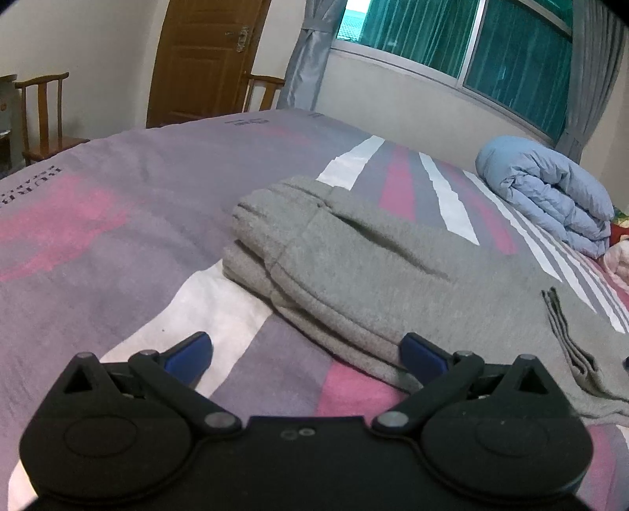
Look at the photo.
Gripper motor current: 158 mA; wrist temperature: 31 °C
How far is the point at (223, 418) from me, looking through this camera? Reply in plain English.

It's 5.9 cm away.

how far away is the gray pants @ (374, 267) from the camera in this shot
Reply in plain English.

The depth is 20.2 cm.

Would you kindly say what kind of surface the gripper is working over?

A bed with a patterned, striped sheet

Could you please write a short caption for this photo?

A robot gripper faces a folded grey garment in a bedroom.

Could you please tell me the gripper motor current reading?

158 mA

How far apart, point to point, are the striped bed @ (118, 220) and the gray pants @ (374, 267)? Reply in plain English.

It's about 19.8 cm.

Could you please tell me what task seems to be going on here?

The gripper seems to be folding or handling a piece of clothing.

What's the z-distance of the grey pants @ (354, 275) from the camera? Reply in plain English.

18.3 cm, roughly.

